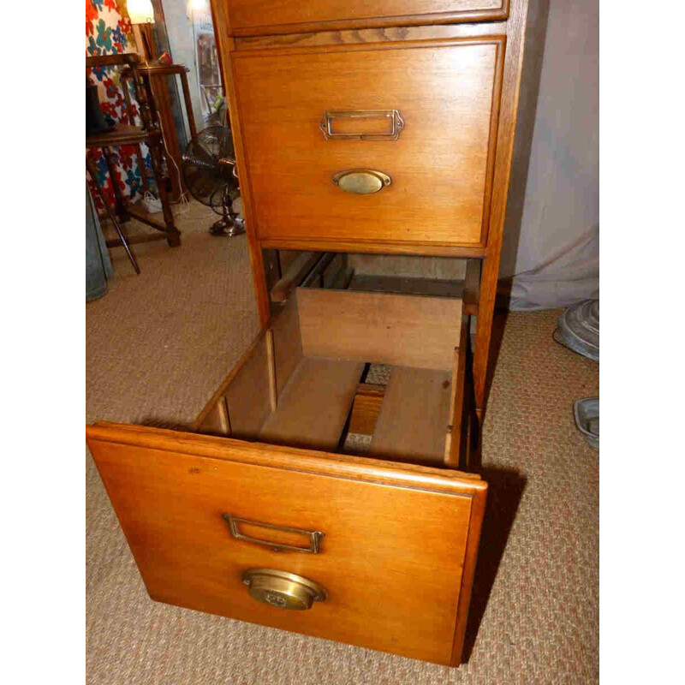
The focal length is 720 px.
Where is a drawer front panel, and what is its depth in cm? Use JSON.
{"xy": [349, 506], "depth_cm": 67.8}
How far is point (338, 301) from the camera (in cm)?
112.7
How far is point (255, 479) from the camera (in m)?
0.687
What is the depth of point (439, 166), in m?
0.880
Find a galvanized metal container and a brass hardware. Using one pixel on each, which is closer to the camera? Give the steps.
Galvanized metal container: at (580, 329), depth ≈ 145.0 cm
Brass hardware: at (271, 527), depth ≈ 71.4 cm
Comparison: 71.4 < 145.0
Closer to the camera: brass hardware
